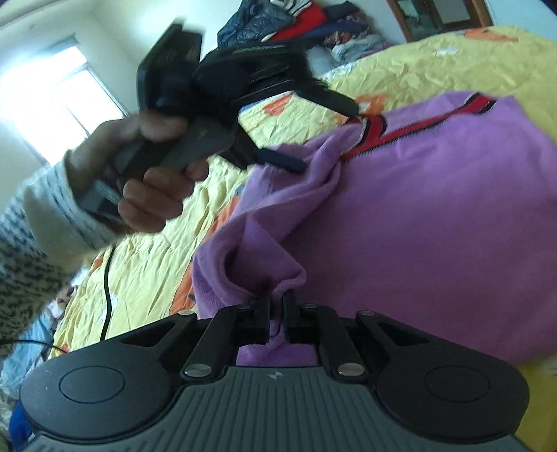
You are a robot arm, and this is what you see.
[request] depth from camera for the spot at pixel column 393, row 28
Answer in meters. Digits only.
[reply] 1.561
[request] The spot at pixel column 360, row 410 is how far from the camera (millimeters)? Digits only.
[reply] 42
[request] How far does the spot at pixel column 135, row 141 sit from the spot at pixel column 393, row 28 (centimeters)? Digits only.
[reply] 246.8
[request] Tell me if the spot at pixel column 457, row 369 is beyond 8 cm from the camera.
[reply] No.
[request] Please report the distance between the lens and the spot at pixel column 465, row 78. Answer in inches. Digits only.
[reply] 10.3
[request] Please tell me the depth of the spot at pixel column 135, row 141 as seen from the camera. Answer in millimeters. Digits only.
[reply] 173
